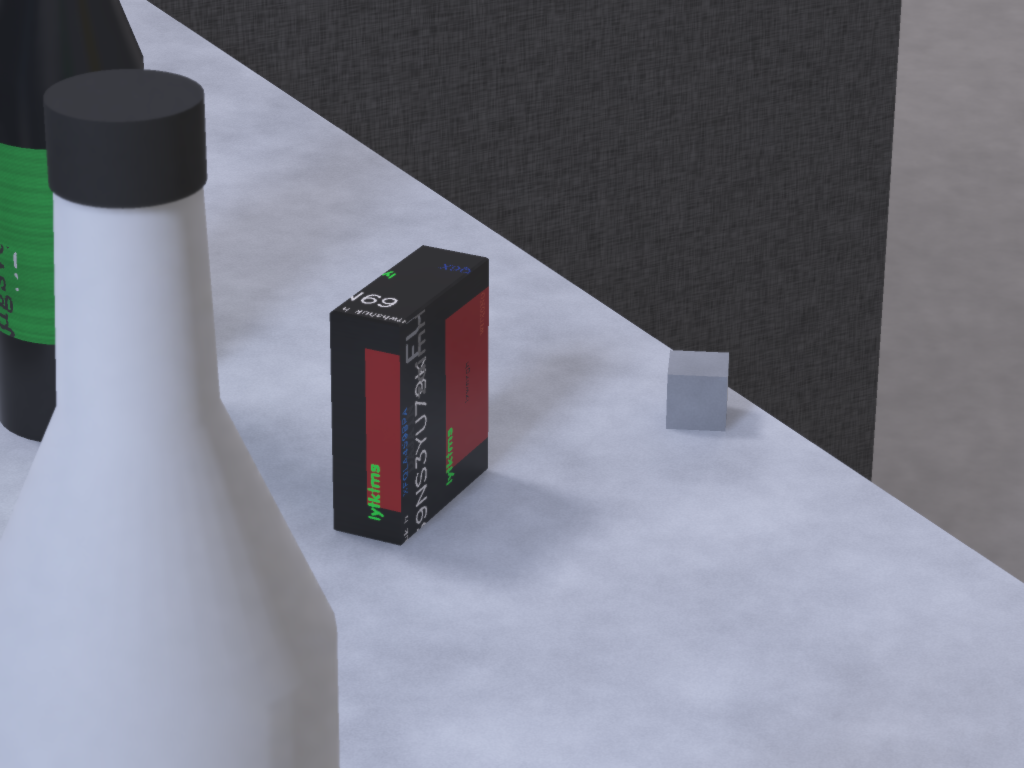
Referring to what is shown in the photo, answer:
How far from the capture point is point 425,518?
3.517ft

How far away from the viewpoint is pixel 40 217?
43.05 inches

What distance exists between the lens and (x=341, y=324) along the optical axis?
1.03 meters

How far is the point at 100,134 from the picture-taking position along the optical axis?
22.20 inches

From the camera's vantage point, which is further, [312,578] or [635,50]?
[635,50]

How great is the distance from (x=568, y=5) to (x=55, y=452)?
5.002 ft

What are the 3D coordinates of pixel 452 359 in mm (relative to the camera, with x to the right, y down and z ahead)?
(-21, -9, 1067)

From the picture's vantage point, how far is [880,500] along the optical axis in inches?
43.06

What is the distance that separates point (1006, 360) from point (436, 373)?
2417 mm

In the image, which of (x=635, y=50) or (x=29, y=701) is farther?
(x=635, y=50)

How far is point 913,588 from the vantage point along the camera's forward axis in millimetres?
1034

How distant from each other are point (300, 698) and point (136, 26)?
1013 millimetres

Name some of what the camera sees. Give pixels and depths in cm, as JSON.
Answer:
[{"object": "cube", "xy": [697, 390], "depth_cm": 113.9}]

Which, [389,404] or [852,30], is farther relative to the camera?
[852,30]

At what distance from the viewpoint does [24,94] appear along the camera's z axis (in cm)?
107.5

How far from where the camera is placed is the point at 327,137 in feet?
4.69

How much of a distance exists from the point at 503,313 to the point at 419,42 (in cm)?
82.5

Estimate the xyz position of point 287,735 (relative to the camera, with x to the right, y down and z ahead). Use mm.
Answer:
(-44, 69, 606)
